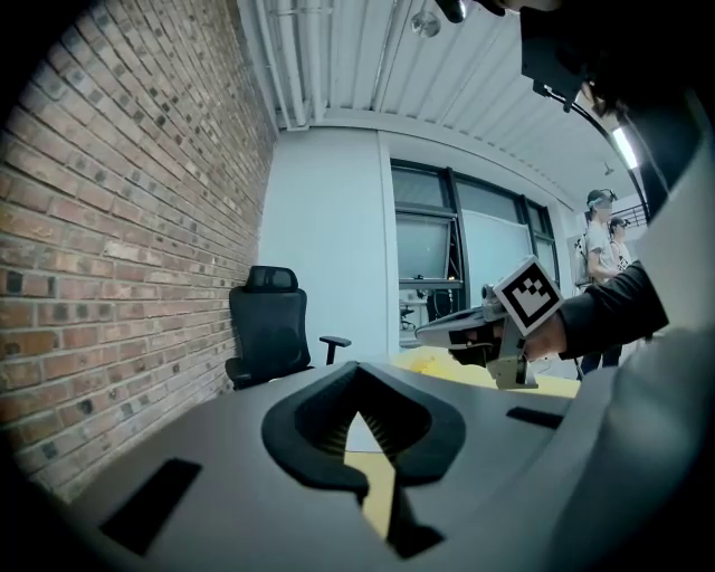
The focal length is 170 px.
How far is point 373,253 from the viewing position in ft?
4.462

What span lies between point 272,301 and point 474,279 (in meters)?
2.160

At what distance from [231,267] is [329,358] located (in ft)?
2.711

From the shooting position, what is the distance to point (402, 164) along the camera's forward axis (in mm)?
1856

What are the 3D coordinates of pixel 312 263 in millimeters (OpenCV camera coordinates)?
(-333, -154, 1296)

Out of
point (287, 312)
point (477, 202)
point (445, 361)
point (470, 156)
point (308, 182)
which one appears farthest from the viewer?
point (477, 202)

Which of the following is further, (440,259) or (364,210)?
(440,259)

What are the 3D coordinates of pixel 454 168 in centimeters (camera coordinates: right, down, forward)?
(138.0, -159.6, 188.4)

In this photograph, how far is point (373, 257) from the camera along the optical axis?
4.453ft

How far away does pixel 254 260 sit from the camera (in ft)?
3.884

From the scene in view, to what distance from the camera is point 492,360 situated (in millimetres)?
172

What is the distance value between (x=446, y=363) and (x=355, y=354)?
95.1 centimetres

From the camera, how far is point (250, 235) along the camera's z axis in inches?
43.57

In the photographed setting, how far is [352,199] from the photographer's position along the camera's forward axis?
4.520 feet

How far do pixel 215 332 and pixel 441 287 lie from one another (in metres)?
1.990

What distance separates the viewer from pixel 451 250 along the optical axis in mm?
1888

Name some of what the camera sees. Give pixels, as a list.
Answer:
- person [603, 251]

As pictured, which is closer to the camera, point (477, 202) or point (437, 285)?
point (437, 285)
